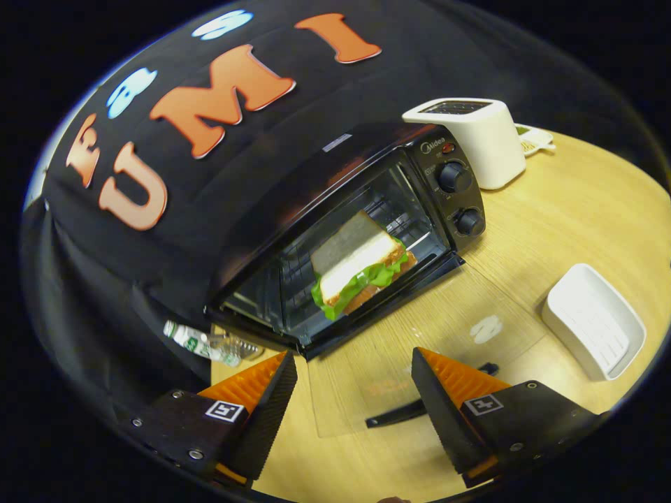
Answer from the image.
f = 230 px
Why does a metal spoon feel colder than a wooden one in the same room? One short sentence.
Metal conducts heat away from your hand faster than wood does.

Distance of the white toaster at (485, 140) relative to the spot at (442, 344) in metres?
0.312 m

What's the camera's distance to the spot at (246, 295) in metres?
0.246 m

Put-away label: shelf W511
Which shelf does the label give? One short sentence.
The label gives shelf W511.

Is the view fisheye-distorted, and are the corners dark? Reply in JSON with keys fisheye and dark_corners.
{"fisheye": true, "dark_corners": true}

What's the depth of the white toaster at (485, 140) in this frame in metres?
0.231 m

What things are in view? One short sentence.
In view are a toaster oven, a sandwich, a white appliance, a white tray, a clear bottle, a black stick-like object, cut-out letters and two gripper fingers.

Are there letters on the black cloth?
Yes, there are.

